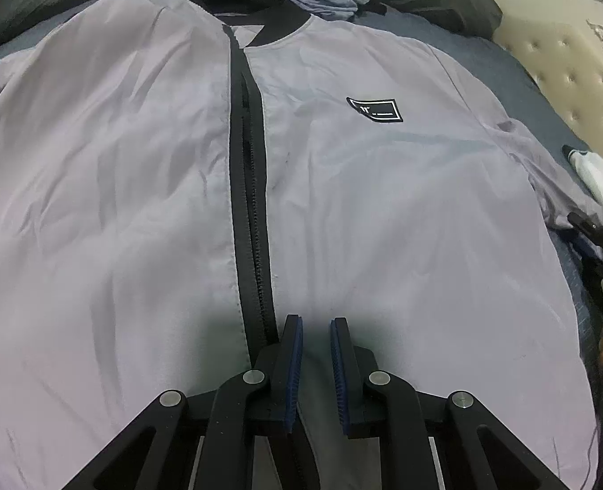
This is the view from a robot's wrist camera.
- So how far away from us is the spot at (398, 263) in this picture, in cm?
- 13.2 cm
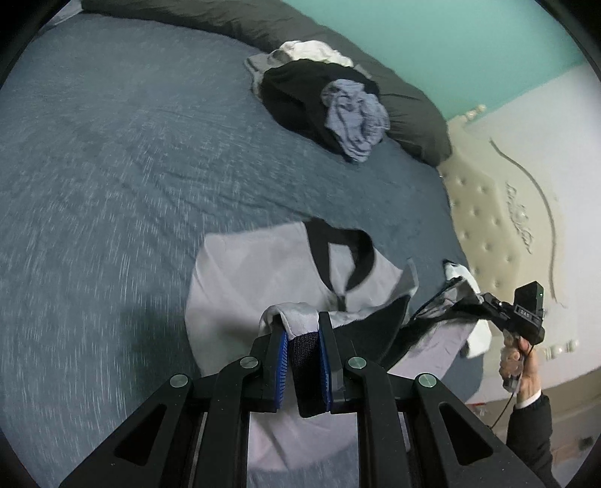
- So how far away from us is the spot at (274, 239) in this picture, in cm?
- 36.5 cm
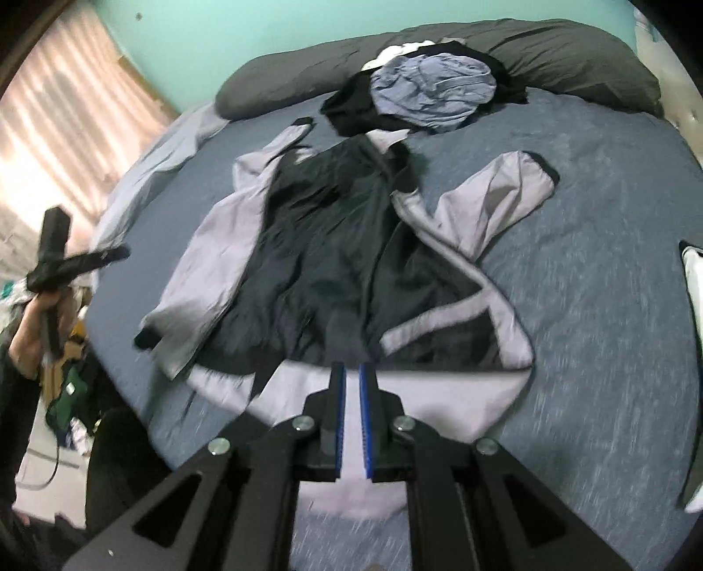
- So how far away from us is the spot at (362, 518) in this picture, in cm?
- 20.9 cm
